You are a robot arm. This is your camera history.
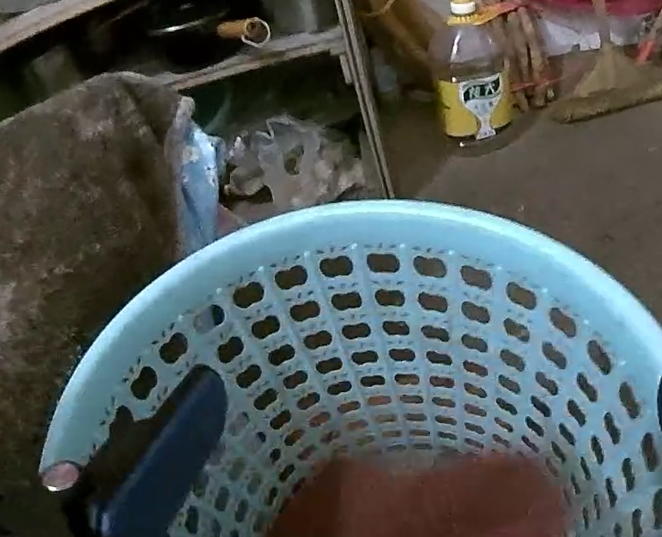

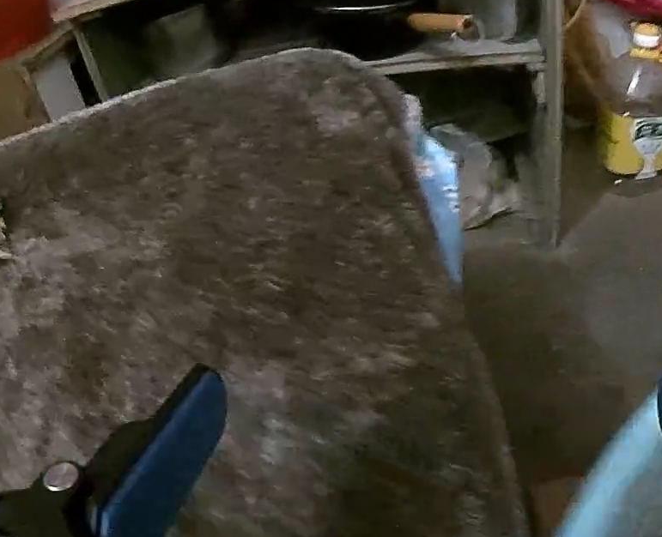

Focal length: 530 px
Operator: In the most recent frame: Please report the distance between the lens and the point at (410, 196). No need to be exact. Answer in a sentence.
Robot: The point at (410, 196) has a depth from the camera of 29 cm.
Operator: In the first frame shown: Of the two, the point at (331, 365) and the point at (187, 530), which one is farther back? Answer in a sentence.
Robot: Of the point at (331, 365) and the point at (187, 530), the more distant from the viewpoint is the point at (331, 365).
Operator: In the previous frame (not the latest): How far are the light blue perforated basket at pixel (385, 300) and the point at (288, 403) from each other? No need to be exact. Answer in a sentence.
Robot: Taking depth into account, the light blue perforated basket at pixel (385, 300) and the point at (288, 403) are 9 cm apart.
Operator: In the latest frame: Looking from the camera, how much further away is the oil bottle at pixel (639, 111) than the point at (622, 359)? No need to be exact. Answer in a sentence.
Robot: The range offset of the oil bottle at pixel (639, 111) beyond the point at (622, 359) is 12 cm.
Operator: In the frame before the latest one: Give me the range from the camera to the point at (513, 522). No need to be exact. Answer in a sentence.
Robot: The camera is separated from the point at (513, 522) by 26 cm.
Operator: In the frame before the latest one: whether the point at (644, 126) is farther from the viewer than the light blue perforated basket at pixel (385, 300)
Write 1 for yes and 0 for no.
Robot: 1
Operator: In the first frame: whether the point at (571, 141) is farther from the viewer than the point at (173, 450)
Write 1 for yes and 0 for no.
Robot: 1
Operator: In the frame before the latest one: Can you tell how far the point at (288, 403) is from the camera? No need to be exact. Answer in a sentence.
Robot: The range from the camera to the point at (288, 403) is 31 cm.
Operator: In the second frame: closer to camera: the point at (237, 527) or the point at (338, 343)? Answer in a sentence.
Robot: In the depth comparison of the point at (237, 527) and the point at (338, 343), the closer one is the point at (237, 527).
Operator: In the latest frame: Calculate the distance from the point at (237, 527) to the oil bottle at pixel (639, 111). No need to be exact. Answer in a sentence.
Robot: The straight-line distance between the point at (237, 527) and the oil bottle at pixel (639, 111) is 97 cm.
